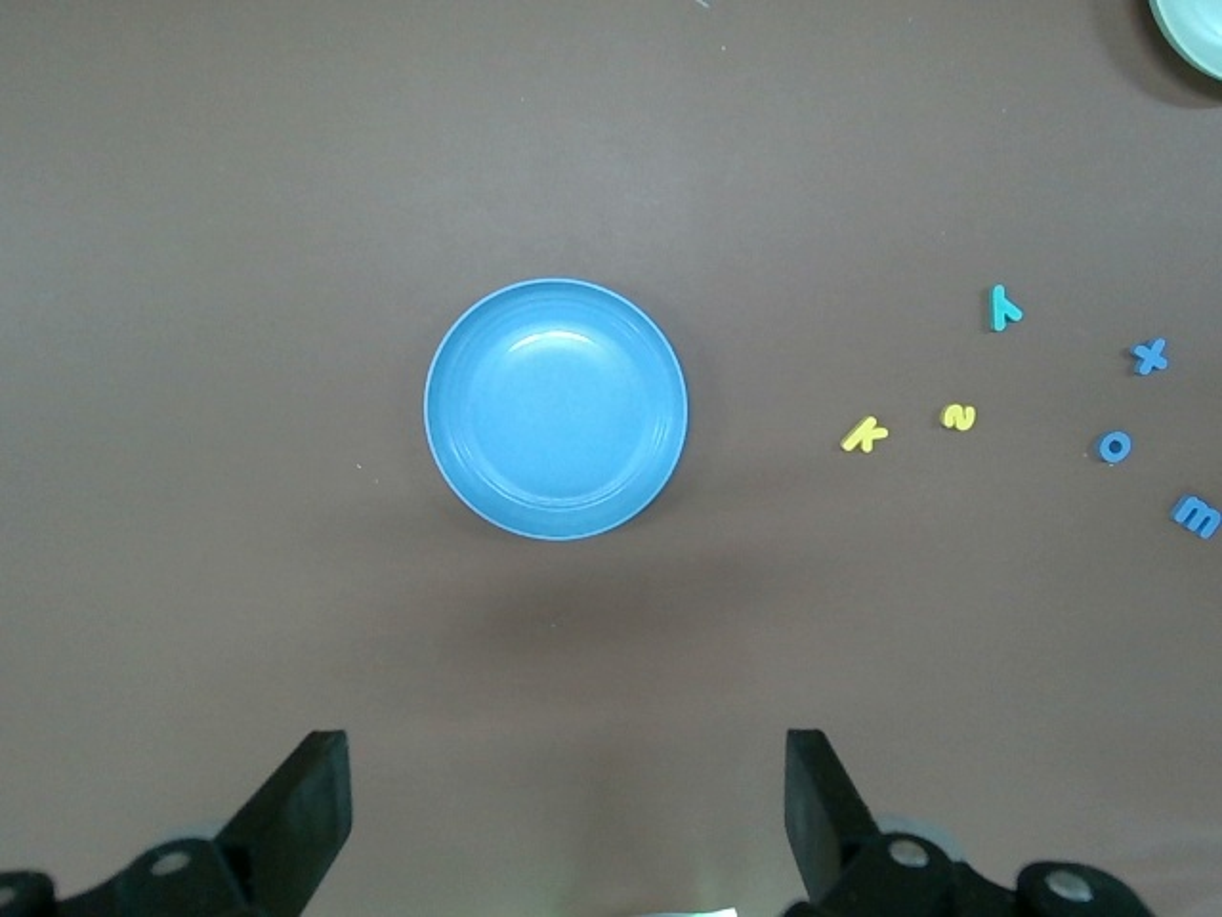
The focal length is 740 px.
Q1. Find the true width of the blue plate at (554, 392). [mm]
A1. 197 mm

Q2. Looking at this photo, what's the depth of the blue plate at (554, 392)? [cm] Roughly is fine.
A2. 57 cm

